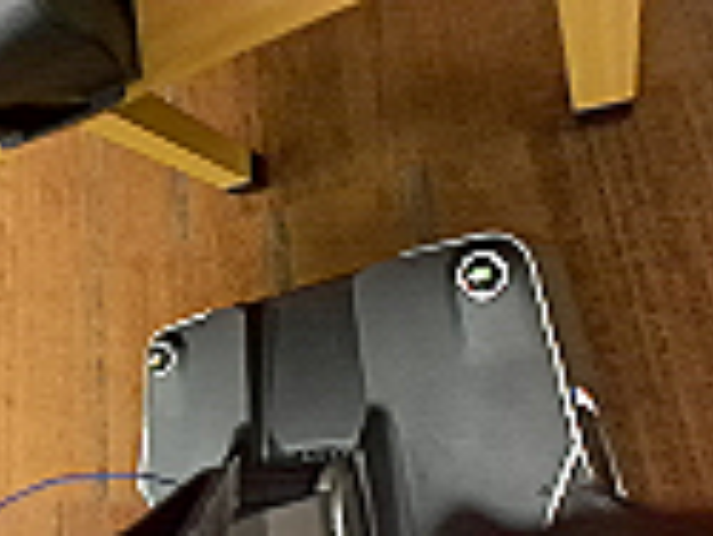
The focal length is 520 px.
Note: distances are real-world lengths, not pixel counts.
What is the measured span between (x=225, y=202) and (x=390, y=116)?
1.439 feet

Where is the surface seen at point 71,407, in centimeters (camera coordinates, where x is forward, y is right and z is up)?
(142.0, -81.7, -40.2)

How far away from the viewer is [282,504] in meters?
0.50

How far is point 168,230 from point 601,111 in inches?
38.79

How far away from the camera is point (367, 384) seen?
0.64 meters

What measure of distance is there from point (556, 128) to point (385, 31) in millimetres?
410

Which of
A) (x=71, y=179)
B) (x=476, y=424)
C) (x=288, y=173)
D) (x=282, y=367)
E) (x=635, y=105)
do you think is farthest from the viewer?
(x=71, y=179)

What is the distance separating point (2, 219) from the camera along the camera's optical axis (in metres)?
1.71

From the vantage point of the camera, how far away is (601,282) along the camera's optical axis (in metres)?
0.80

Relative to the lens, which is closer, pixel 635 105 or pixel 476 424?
pixel 476 424

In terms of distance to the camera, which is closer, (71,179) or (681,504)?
(681,504)

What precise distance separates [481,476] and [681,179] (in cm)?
53.1

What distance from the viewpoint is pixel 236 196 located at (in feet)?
3.85

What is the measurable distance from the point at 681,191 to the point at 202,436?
77.3cm

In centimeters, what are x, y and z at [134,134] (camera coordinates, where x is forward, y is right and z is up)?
(83.0, -36.9, 22.3)

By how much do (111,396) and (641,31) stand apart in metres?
1.40

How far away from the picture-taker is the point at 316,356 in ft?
2.25

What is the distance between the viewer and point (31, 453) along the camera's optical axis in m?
1.49

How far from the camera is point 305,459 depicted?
67.2cm

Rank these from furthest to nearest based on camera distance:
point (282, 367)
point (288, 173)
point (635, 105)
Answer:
point (288, 173)
point (635, 105)
point (282, 367)

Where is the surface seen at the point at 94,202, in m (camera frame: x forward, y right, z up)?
(1.466, -0.773, 0.194)

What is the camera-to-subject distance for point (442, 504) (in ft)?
1.85

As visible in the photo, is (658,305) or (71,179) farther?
(71,179)
